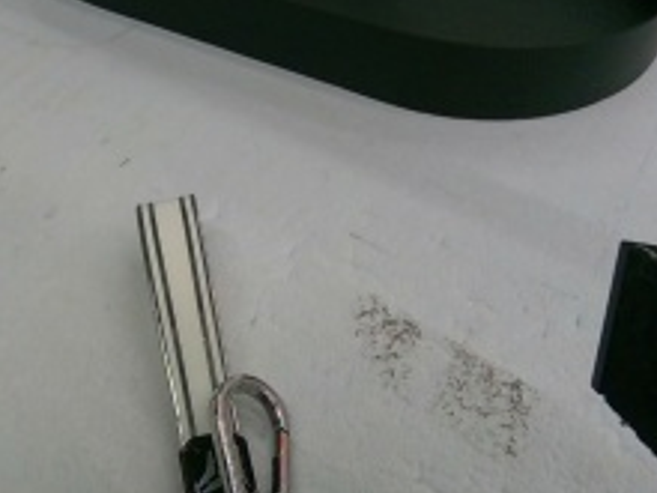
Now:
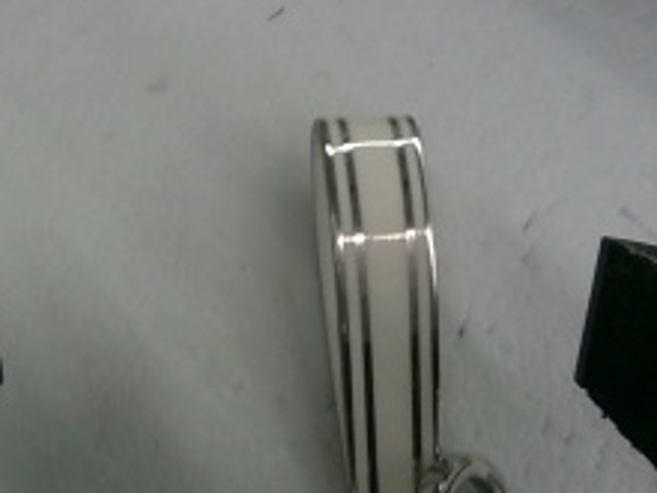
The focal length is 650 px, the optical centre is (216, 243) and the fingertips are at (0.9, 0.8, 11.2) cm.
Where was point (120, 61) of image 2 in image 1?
[25, 204]
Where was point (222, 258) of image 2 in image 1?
[94, 304]
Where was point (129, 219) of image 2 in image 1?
[33, 292]
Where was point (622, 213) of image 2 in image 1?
[351, 236]
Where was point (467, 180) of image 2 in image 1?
[251, 234]
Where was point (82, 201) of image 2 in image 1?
[2, 287]
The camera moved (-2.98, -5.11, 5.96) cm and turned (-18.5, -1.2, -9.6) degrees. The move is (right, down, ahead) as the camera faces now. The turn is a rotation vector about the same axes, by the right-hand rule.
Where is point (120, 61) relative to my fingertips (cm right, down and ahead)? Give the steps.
Match in image 1: (25, 204)
Lens distortion: small
Corrected for the turn = (25, 204) rotated by (18.5, 1.2, 9.6) degrees = (53, -51)
Disparity in y = -51 − 61 = -112 px
Pixels from centre = -51 − 243 = -294 px
Depth = (focal length × move down − pixels from centre × move ahead) ÷ disparity = (650 × (-5.11) − (-294) × 5.96) ÷ (-112) = (-3321.5 − (-1752.24)) ÷ (-112) = -1569.26 ÷ (-112) = 14.0 cm
Right of the camera = (x − centre x) × depth ÷ focal length = (120 − 216) × 14.0 ÷ 650 = -2.1 cm
Down from the camera = (y − centre y) × depth ÷ focal length = (61 − 243) × 14.0 ÷ 650 = -3.9 cm
From the fingertips = (right, down, depth) − fingertips = (-2.1, -3.9, 14.0) − (0.9, 0.8, 11.2) = (-3.0, -4.7, 2.8) cm
Between the fingers? no
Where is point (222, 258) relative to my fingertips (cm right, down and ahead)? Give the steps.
Match in image 1: (94, 304)
Lens distortion: small
Corrected for the turn = (94, 304) rotated by (18.5, 1.2, 9.6) degrees = (114, 72)
Disparity in y = 72 − 258 = -186 px
Pixels from centre = 72 − 243 = -171 px
Depth = (focal length × move down − pixels from centre × move ahead) ÷ disparity = (650 × (-5.11) − (-171) × 5.96) ÷ (-186) = (-3321.5 − (-1019.16)) ÷ (-186) = -2302.34 ÷ (-186) = 12.4 cm
Right of the camera = (x − centre x) × depth ÷ focal length = (222 − 216) × 12.4 ÷ 650 = 0.1 cm
Down from the camera = (y − centre y) × depth ÷ focal length = (258 − 243) × 12.4 ÷ 650 = 0.3 cm
From the fingertips = (right, down, depth) − fingertips = (0.1, 0.3, 12.4) − (0.9, 0.8, 11.2) = (-0.8, -0.5, 1.2) cm
Between the fingers? maybe
